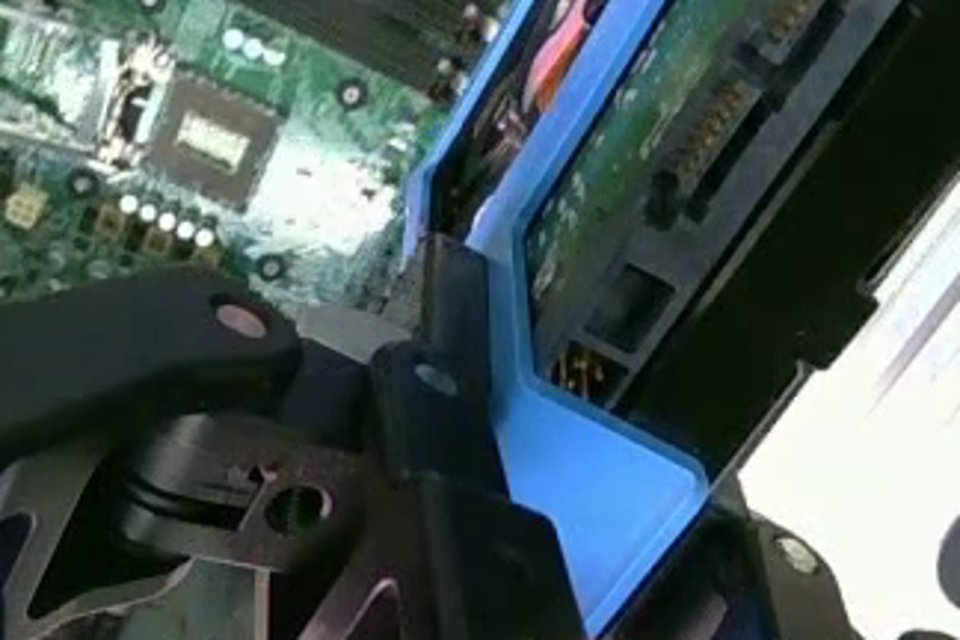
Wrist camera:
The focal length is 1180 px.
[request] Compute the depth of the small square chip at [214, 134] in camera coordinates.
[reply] 419 mm
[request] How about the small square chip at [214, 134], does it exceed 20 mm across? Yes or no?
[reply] yes
